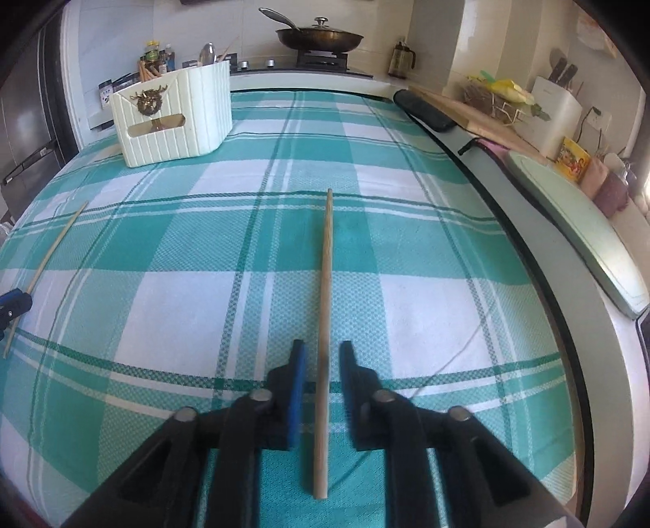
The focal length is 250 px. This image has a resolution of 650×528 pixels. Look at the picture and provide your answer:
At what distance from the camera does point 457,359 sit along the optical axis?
14.1 centimetres

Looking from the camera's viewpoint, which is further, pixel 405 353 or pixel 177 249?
pixel 177 249

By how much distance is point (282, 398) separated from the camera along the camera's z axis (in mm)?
78

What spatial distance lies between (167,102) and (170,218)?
16.5 cm

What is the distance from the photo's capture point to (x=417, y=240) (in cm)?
20.4

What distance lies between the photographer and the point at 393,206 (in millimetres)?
231

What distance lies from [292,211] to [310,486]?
204mm

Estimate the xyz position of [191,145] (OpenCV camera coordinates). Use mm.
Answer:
(-168, -177, 258)

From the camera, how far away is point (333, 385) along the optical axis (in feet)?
0.425

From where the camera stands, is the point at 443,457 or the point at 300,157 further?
the point at 300,157

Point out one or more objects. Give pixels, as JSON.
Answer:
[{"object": "yellow packet", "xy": [574, 156]}, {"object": "spoon", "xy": [207, 53]}, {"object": "lidded pan", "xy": [320, 39]}]

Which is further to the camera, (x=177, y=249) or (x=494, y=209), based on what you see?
(x=494, y=209)

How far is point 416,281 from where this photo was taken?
177 mm

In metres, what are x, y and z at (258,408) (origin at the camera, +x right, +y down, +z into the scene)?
(-0.019, 0.040, 0.069)

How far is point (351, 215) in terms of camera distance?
216 mm

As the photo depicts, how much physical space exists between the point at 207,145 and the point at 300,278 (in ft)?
0.805

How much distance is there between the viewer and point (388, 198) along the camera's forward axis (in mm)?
238

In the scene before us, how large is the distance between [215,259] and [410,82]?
1083 mm
